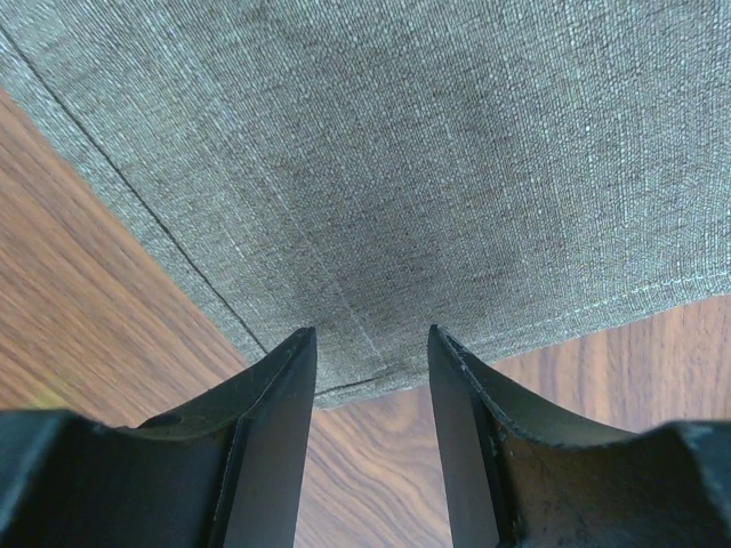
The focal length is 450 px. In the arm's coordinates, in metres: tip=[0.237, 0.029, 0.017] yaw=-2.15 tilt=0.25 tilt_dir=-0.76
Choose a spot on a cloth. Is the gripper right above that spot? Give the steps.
Cloth: pixel (369, 171)
Where the gripper would land: (369, 314)
Error right in the picture ≈ 0.000 m
Error up in the picture ≈ 0.053 m
Picture right, in the arm's axes = (cos(yaw), sin(yaw)) = (cos(-2.15), sin(-2.15)) = (-0.547, -0.837)
Picture up, in the arm's axes = (-sin(yaw), cos(yaw)) = (0.837, -0.547)
Move = error right × picture right + error up × picture up = 0.000 × (-0.547, -0.837) + 0.053 × (0.837, -0.547) = (0.044, -0.029) m
New position = tip + move = (0.237, 0.029) + (0.044, -0.029) = (0.281, 0.000) m
Length of the move = √(0.044² + (-0.029)²) = 0.053 m
Lined up (within 0.02 m)? 0.053 ≥ 0.02, so no
